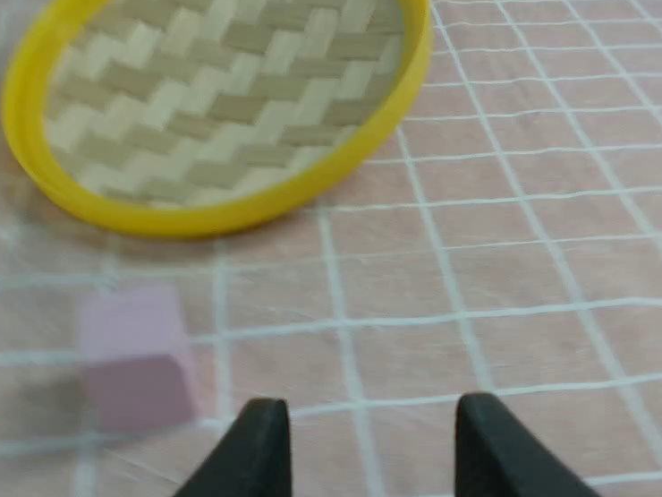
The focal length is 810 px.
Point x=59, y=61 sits 45.4 centimeters from the camera.
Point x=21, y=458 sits 28.2 centimeters from the camera.
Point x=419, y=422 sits 28.4 centimeters from the camera.
